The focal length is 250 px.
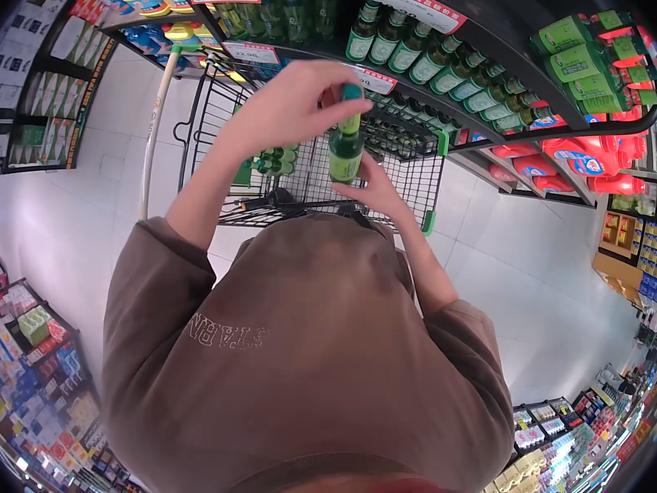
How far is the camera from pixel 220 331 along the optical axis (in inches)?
8.71

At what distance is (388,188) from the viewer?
419mm

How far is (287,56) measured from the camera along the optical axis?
0.532 meters

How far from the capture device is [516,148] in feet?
2.440

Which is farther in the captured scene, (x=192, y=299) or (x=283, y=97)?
(x=192, y=299)

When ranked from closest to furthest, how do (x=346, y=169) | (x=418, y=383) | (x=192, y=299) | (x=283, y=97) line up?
(x=283, y=97)
(x=418, y=383)
(x=192, y=299)
(x=346, y=169)

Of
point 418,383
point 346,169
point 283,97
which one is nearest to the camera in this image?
point 283,97

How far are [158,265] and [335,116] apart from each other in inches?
9.31

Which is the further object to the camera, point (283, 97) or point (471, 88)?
point (471, 88)

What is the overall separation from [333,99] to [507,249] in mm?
1695

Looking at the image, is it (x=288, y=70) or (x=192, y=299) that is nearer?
(x=288, y=70)

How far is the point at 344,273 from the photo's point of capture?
0.363 m

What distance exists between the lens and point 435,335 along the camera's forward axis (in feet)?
1.096

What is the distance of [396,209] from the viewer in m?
0.423

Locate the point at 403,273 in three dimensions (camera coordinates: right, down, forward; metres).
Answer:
(0.137, 0.050, 0.448)

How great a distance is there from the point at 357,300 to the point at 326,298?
42 mm

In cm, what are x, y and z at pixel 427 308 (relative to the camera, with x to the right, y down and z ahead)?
(17.1, 10.6, 40.6)

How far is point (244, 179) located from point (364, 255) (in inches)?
23.42

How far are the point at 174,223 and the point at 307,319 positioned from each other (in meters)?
0.195

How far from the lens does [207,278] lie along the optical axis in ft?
0.977

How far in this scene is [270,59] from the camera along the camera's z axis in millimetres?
498

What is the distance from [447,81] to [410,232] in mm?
345

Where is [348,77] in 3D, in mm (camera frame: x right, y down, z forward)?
(20, -166, 208)
